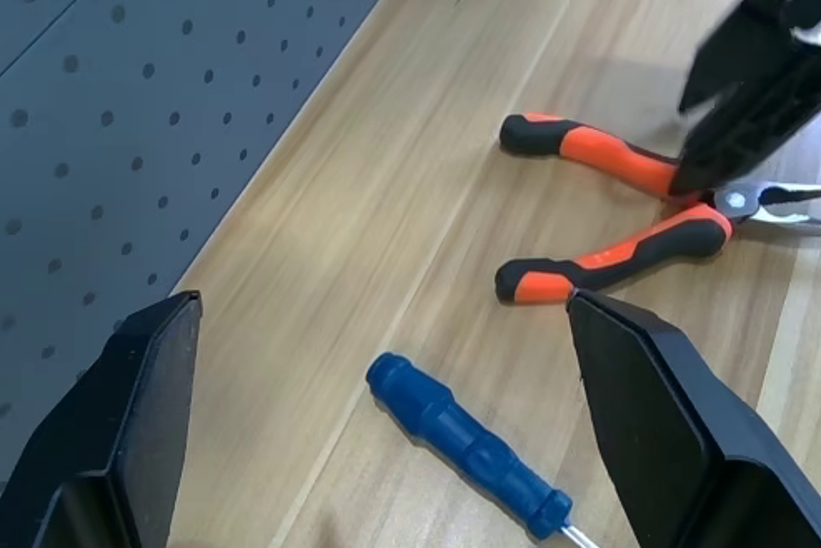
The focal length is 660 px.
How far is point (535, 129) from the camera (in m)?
0.306
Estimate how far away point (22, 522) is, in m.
0.072
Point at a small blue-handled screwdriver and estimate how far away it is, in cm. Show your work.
Pixel: (422, 403)
Edges: (470, 478), (503, 441)
Apparent span = sqrt((503 - 470)^2 + (478 - 441)^2) = 50 px
Real span ≈ 1.8 cm
Depth = focal length * real span / apparent span = 660 * 1.8 / 50 = 23.8 cm
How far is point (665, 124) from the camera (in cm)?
31.8
